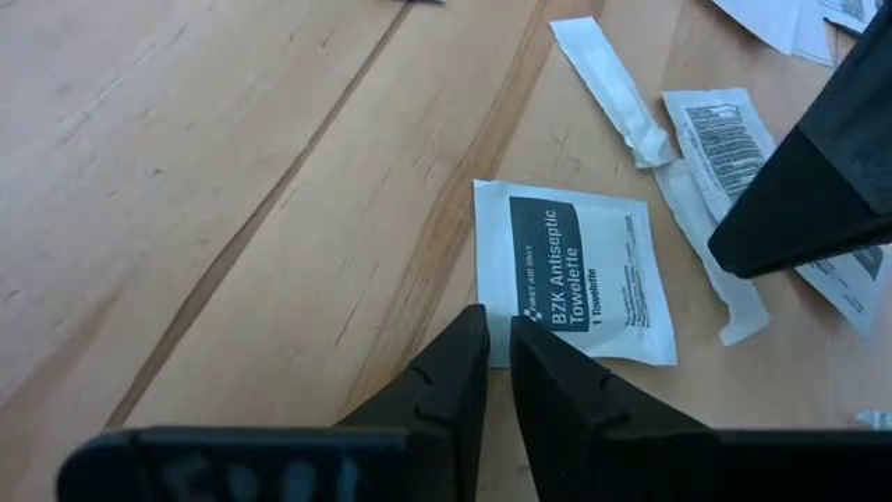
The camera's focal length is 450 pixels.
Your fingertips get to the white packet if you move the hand two centimetres to the right, one centimetre up and zero centimetres forward.
